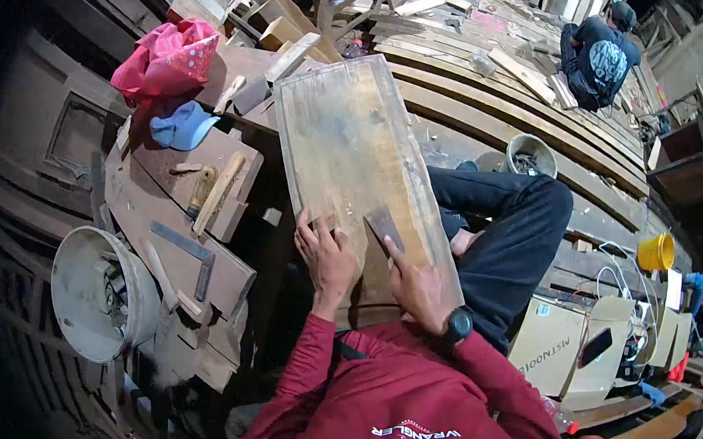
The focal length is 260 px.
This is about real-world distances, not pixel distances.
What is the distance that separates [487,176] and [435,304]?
0.366 meters

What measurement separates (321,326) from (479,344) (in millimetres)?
276

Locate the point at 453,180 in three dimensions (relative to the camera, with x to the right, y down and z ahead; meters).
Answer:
(0.254, -0.099, 0.616)

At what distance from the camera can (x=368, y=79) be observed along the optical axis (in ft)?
1.704

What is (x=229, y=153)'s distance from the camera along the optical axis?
1.835ft

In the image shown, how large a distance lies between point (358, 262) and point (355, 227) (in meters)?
0.067

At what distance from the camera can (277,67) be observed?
1.877 ft

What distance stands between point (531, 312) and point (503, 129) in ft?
3.684

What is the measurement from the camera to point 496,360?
34.2cm

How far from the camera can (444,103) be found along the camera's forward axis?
1295 millimetres

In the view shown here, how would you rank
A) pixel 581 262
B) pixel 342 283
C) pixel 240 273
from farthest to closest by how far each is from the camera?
pixel 581 262, pixel 240 273, pixel 342 283

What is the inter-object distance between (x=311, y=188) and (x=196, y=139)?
0.369 metres

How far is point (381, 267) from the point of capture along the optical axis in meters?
0.486

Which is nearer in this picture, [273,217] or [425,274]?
[425,274]

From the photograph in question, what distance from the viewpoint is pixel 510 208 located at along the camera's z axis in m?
0.526

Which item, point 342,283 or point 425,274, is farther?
point 342,283

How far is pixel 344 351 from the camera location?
45.4cm

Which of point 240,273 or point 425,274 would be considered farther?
point 240,273

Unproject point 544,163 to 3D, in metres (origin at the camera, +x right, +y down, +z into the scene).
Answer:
(0.984, -0.292, 1.054)

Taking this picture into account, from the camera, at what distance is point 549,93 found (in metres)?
1.144

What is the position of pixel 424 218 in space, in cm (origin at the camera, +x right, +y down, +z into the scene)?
(14.1, -0.2, 49.2)

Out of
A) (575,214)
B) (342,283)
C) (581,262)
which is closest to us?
(342,283)

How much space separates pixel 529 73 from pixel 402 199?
4.887 ft
